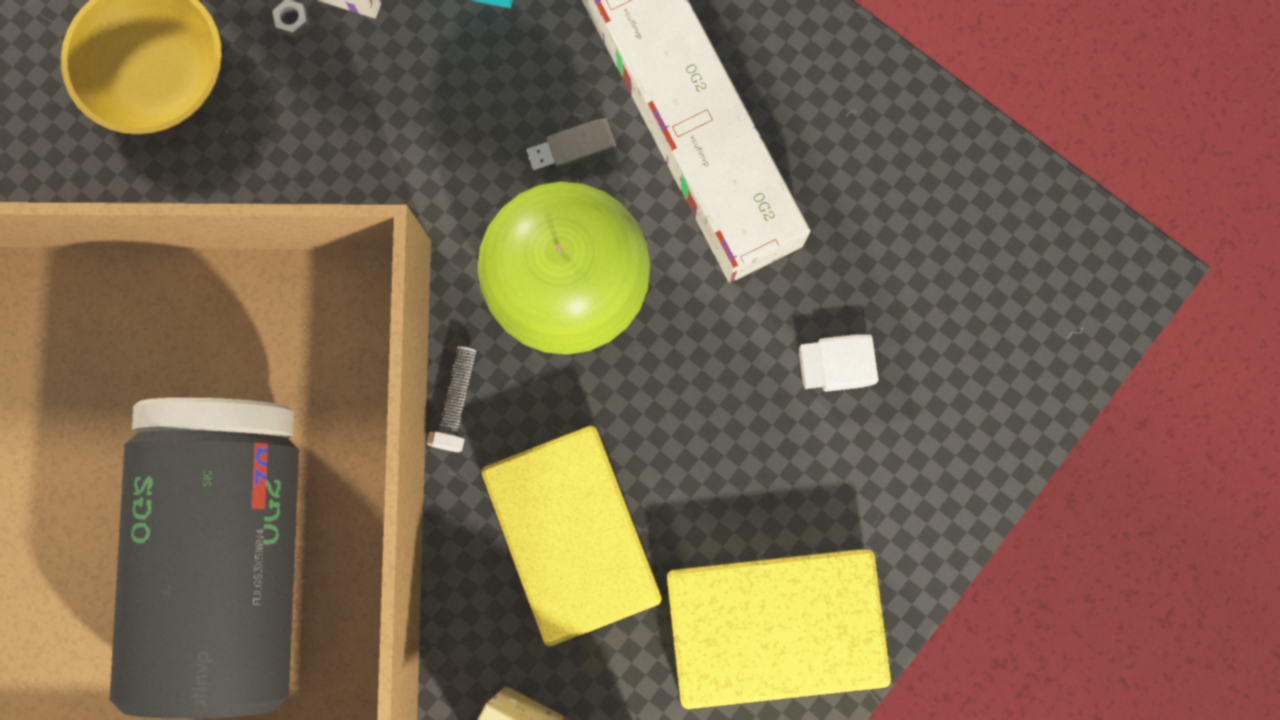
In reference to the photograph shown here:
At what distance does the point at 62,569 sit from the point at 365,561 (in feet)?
0.500

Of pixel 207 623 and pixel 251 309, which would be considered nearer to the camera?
pixel 207 623

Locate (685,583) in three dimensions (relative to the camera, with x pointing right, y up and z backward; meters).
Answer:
(0.022, -0.108, -0.678)

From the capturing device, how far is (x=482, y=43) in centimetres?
74.9

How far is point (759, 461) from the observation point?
2.355ft

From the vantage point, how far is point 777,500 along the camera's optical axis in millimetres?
715

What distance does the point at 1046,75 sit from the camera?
152.1 cm

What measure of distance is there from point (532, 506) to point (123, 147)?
0.291 m

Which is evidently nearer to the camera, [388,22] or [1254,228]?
[388,22]

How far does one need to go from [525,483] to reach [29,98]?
1.109ft

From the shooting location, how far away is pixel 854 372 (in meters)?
0.709

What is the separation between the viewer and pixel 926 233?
0.734m

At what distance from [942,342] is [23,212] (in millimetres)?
453

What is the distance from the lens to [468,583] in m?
0.710

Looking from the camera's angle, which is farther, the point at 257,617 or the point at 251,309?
the point at 251,309

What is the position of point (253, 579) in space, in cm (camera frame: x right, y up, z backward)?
(-17.6, -10.0, -64.1)

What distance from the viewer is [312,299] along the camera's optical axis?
0.728 meters
